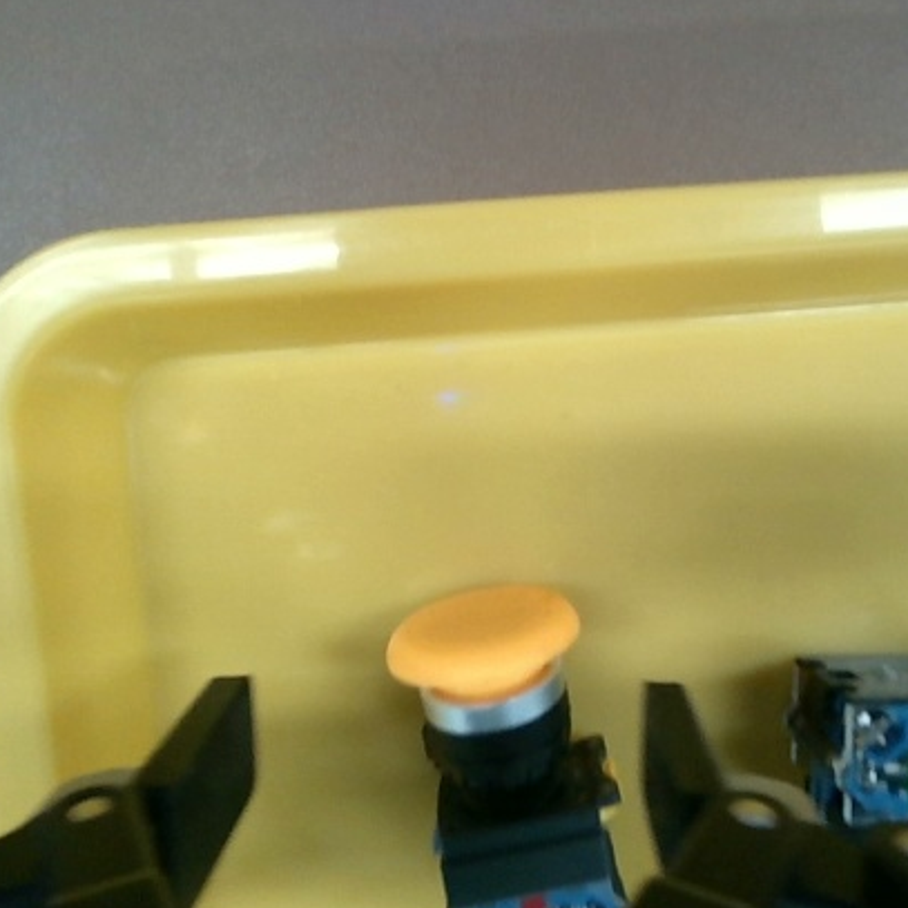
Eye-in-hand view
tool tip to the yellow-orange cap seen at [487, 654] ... 1.4 centimetres
